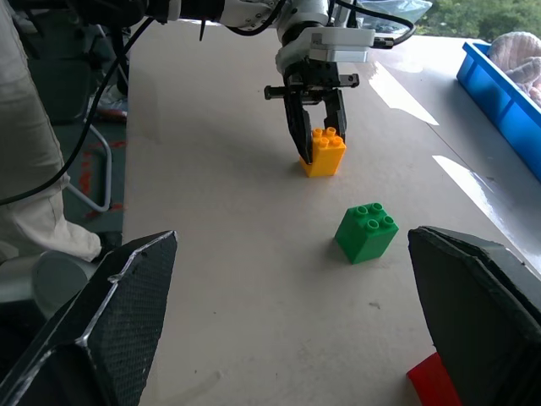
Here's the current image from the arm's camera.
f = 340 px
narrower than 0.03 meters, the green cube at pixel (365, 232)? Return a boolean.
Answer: false
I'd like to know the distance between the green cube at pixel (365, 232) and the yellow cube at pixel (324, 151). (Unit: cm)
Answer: It comes to 9.5 centimeters.
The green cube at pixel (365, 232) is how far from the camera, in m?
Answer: The green cube at pixel (365, 232) sits about 0.242 meters away.
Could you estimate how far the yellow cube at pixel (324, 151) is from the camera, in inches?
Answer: It's roughly 12.1 inches from the lens.
